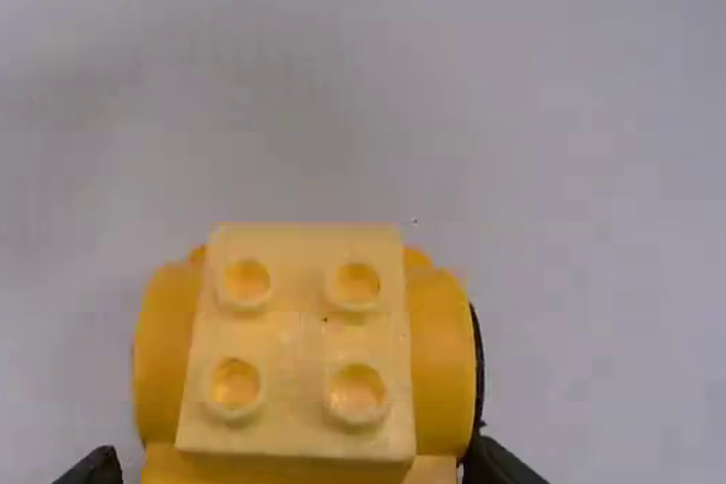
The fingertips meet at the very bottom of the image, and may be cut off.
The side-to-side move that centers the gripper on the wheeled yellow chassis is 2.3 centimeters right.
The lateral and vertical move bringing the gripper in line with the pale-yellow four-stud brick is 0.1 centimeters right and 3.4 centimeters up.
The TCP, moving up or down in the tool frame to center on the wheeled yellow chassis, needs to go 2.3 centimeters up.
